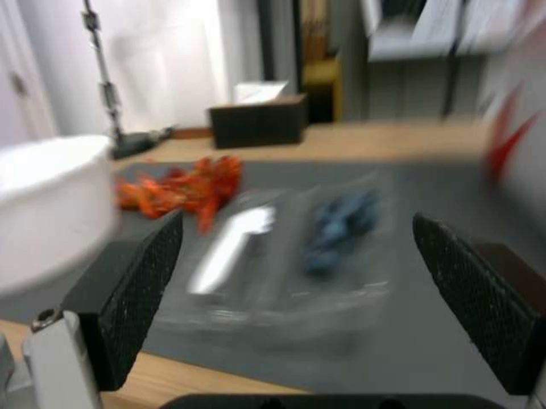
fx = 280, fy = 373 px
Quick one: depth of the container @ x=296, y=255?
315 mm.
Quick one: depth of the spot at x=371, y=61?
2399 mm.
Quick one: depth of the spot at x=321, y=144?
651 mm.
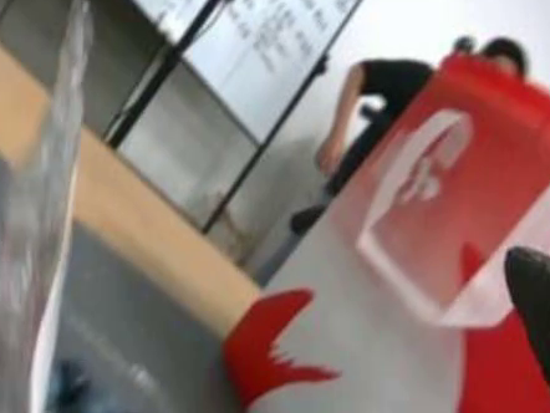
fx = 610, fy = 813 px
Quick one: depth of the spot at x=320, y=256?
529 mm.
Quick one: depth of the spot at x=8, y=151?
465 mm.
Quick one: depth of the spot at x=387, y=19?
2930 mm.
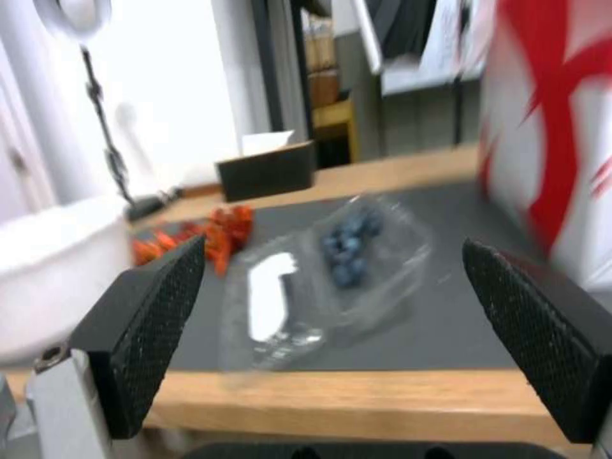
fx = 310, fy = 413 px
Quick one: depth of the white oblong label @ x=268, y=301?
318 mm.
Quick one: depth of the spot at x=428, y=349?
256 mm.
Quick one: depth of the spot at x=90, y=261?
390 mm.
